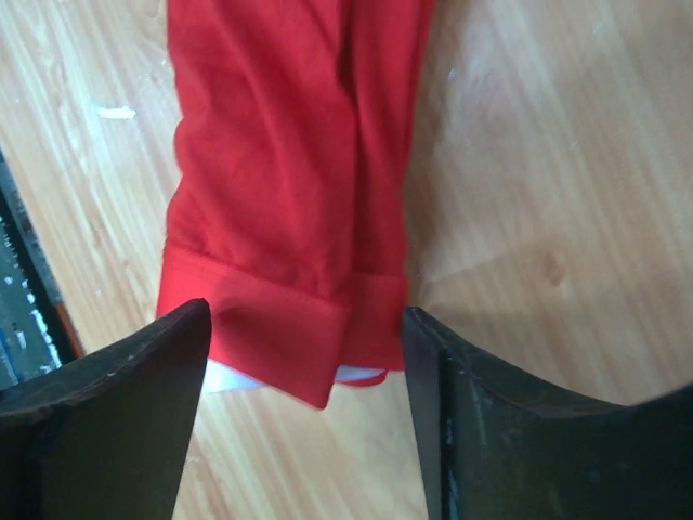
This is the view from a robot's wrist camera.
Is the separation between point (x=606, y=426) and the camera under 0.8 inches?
No
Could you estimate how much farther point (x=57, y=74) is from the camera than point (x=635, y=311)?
Approximately 4.0 inches
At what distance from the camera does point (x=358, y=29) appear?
Approximately 5.0 inches
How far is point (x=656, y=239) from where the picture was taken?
Approximately 4.8 inches
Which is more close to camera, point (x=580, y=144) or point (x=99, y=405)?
Point (x=99, y=405)
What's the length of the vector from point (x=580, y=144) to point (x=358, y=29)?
Approximately 2.6 inches
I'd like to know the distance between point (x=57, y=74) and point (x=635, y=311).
Approximately 10.6 inches
